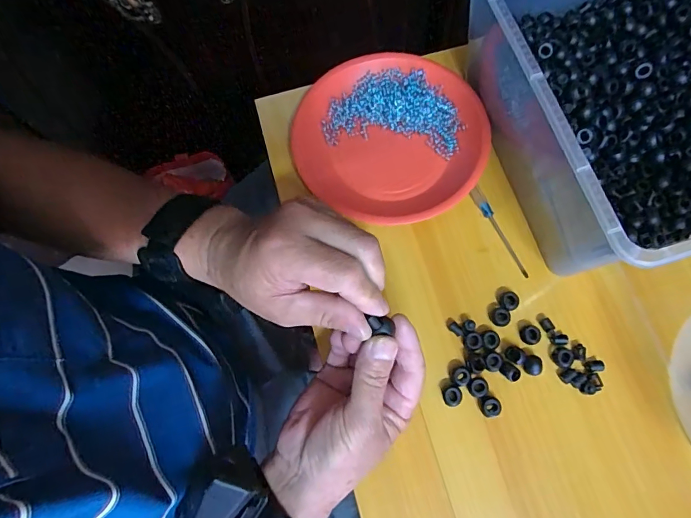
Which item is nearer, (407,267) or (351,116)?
(407,267)

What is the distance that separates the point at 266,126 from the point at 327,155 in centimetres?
7.8

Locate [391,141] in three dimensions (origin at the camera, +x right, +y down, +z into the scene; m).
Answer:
(0.050, -0.127, 0.437)

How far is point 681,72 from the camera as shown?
373mm

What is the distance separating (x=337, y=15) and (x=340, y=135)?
0.835 ft

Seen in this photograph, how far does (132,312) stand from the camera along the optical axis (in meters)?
0.356

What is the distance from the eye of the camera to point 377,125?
44.1 cm

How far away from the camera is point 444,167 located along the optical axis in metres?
0.420

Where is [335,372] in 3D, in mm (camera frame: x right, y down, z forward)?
(-7, 89, 321)

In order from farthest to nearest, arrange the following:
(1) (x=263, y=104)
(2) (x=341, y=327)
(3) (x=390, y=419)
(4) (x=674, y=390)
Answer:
(1) (x=263, y=104), (4) (x=674, y=390), (3) (x=390, y=419), (2) (x=341, y=327)

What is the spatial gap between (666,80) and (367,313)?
37.9 cm

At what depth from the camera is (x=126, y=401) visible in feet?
0.897

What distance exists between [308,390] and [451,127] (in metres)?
0.301

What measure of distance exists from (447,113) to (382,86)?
0.252ft

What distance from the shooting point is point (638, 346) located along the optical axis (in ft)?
1.210

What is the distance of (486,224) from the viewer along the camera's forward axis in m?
0.400

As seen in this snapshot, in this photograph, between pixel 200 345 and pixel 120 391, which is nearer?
pixel 120 391

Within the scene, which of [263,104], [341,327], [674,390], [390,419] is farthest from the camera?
[263,104]

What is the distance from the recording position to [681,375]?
346 mm

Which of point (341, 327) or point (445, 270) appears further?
point (445, 270)

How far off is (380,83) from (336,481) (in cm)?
38.2

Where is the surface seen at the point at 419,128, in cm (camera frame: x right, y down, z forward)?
(8.0, -14.0, 43.2)

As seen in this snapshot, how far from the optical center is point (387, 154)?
43.4 cm
